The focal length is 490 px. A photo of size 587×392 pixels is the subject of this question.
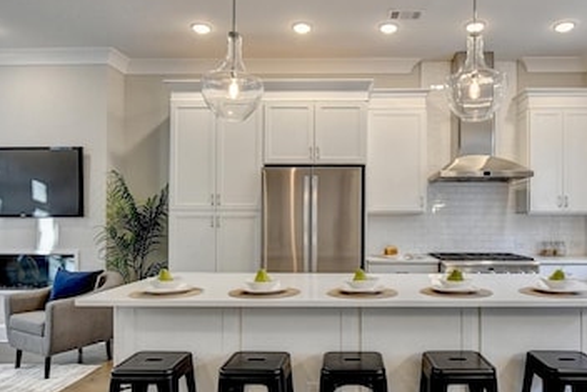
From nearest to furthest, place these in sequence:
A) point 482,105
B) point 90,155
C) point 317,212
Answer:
point 482,105
point 317,212
point 90,155

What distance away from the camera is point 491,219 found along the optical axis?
501 cm

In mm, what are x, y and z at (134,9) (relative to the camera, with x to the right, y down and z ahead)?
(-1244, -1487, 4285)

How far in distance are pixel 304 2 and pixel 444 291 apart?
2585 millimetres

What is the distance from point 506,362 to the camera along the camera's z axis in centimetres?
239

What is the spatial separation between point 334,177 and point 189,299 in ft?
7.89

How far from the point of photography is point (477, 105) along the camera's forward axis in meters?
2.79

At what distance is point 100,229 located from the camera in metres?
5.33

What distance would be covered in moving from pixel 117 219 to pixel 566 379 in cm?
446

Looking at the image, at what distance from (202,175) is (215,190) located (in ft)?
0.63

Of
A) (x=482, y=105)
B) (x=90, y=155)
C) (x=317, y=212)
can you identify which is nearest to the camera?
(x=482, y=105)

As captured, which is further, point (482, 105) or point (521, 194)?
point (521, 194)

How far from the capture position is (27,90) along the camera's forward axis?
553 cm

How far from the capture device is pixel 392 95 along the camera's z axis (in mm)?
4909

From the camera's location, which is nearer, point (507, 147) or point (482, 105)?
point (482, 105)

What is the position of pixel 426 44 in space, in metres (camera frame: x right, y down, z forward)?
(1.29, -1.45, 4.70)

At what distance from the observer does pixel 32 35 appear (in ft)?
16.5

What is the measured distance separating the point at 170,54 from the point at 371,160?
2345mm

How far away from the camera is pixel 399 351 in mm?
2471

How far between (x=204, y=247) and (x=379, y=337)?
2.70 metres

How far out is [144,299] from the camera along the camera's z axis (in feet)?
8.01

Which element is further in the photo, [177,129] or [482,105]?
[177,129]

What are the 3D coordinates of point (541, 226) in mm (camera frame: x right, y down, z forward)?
(2641, 318, 4929)
